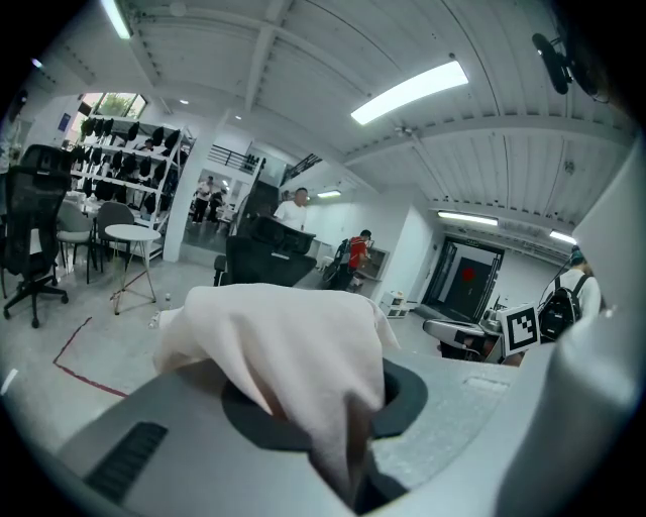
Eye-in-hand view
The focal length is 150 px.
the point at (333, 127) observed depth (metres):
2.04
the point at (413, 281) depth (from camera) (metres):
3.68
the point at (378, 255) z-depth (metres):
3.08
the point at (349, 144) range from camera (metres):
2.36
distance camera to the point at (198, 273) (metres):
1.94
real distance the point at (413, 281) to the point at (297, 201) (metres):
3.48
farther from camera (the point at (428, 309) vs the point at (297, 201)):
point at (428, 309)
